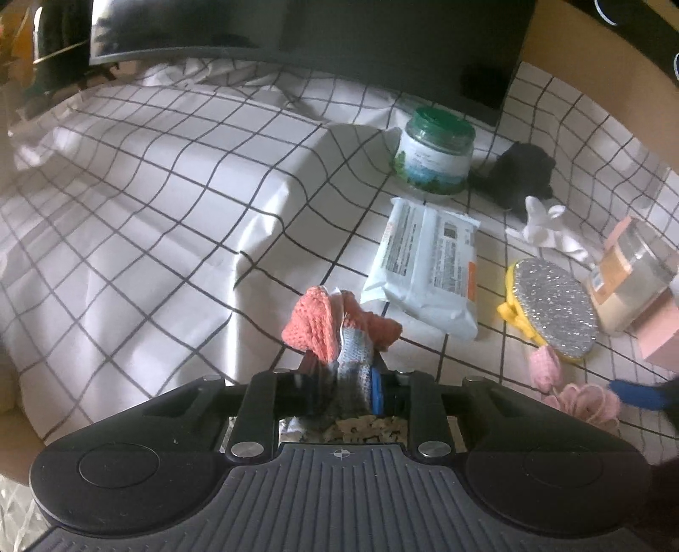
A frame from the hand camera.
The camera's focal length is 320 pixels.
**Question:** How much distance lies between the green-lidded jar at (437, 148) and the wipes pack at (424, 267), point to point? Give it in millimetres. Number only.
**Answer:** 121

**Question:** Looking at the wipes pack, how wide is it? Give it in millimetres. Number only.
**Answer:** 80

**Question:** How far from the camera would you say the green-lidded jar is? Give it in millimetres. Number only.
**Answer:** 268

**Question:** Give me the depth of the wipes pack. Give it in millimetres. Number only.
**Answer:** 231

